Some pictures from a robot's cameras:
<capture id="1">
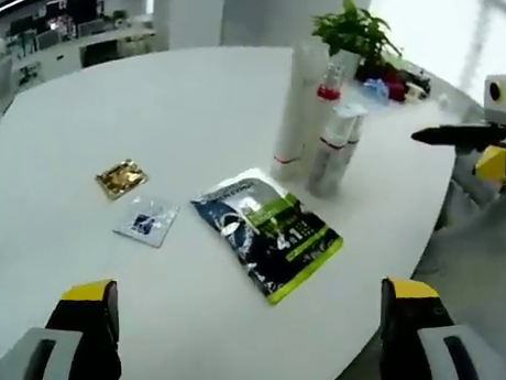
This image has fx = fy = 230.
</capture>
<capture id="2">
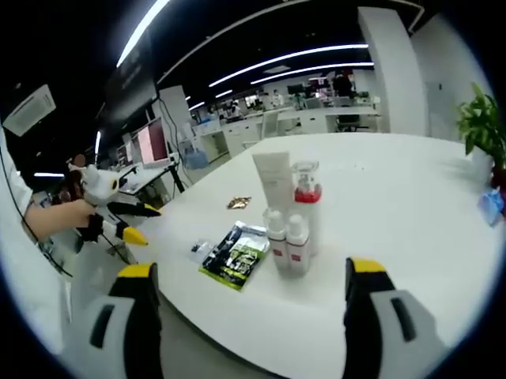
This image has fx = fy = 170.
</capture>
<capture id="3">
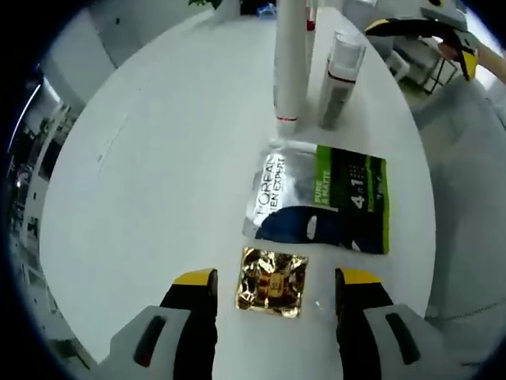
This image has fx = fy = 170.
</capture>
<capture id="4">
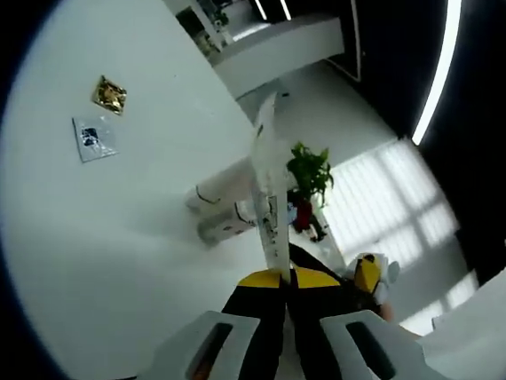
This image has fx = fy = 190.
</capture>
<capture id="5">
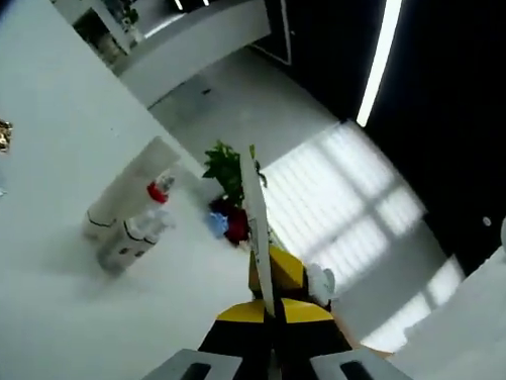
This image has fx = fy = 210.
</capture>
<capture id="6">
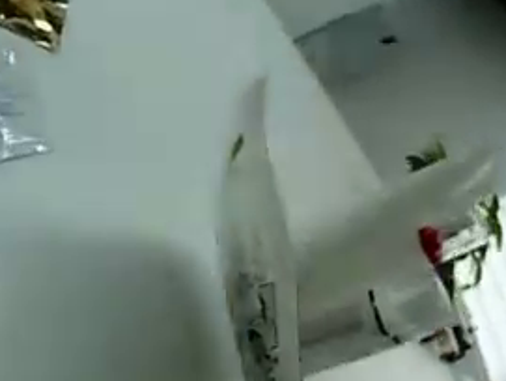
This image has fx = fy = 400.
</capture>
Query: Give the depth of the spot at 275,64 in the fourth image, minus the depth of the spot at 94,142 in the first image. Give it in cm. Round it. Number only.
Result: 204
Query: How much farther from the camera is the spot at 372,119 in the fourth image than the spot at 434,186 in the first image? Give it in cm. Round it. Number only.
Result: 192
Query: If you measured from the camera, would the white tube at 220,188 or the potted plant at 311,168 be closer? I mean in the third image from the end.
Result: white tube
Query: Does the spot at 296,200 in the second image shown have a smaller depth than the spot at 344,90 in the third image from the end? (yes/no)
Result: Yes
